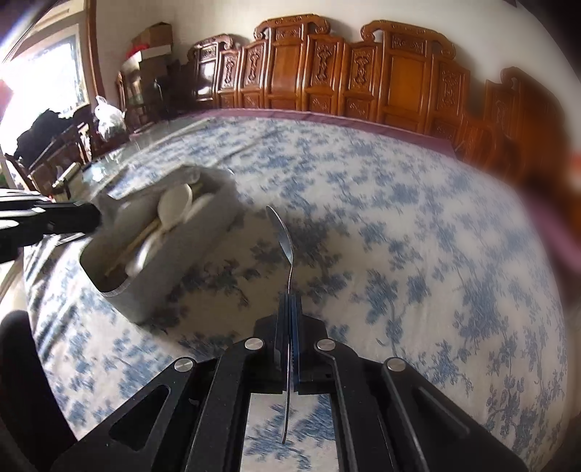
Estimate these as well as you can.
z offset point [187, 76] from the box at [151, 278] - 118.3cm
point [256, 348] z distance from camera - 7.6cm
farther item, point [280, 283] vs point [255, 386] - point [280, 283]
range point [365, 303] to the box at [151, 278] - 19.8cm
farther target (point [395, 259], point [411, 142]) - point [411, 142]
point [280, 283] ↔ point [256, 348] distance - 13.9cm
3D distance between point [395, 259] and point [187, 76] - 209.5cm
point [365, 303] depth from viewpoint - 19.5cm
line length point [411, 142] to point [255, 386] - 102.7cm
